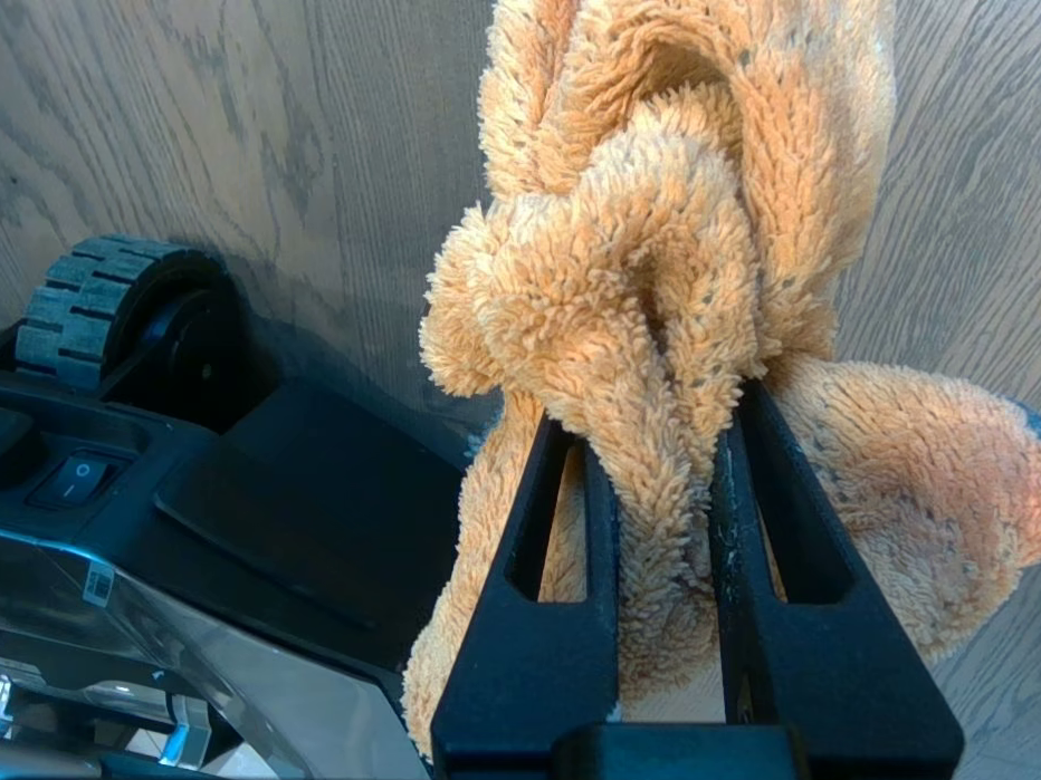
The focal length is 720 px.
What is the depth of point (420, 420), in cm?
55.4
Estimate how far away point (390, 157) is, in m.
0.42
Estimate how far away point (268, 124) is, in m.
0.42
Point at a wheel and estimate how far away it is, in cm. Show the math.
Position in the image: (125, 275)
Opposite edges: (65, 256), (139, 338)
Apparent span = sqrt((139 - 65)^2 + (338 - 256)^2) = 110 px
Physical span: about 5.9 cm
Distance from the camera = focal length * physical span / apparent span = 720 * 5.9 / 110 = 38.6 cm
